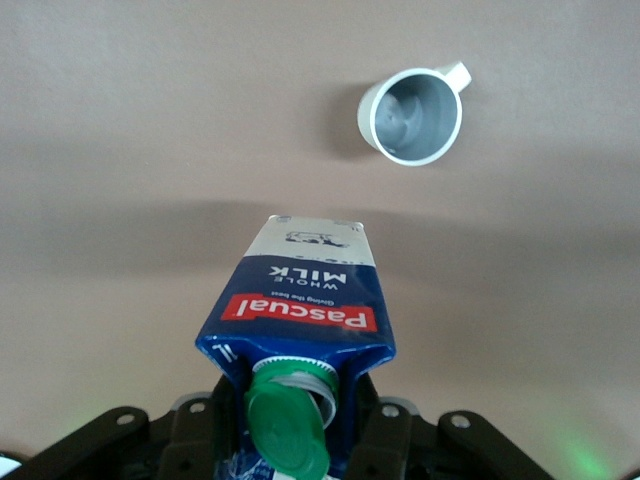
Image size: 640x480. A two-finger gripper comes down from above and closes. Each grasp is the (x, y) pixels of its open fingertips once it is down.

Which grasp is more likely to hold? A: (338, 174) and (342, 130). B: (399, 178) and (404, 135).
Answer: B

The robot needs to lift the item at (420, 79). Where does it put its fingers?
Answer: [[386, 72], [403, 166]]

